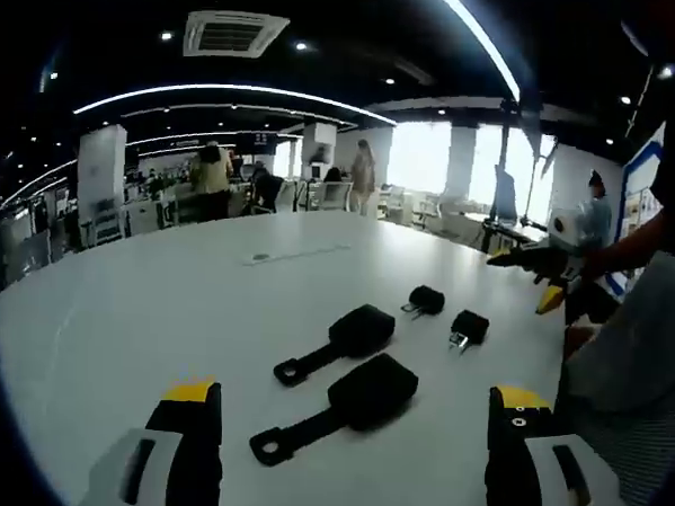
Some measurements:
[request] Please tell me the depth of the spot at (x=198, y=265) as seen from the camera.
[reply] Approx. 46.5 cm
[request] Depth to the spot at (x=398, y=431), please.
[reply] Approx. 15.3 cm
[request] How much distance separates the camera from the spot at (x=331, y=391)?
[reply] Approx. 17.8 cm
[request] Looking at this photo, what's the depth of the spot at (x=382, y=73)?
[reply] Approx. 307.0 cm
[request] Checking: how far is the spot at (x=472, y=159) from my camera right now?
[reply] Approx. 340.5 cm
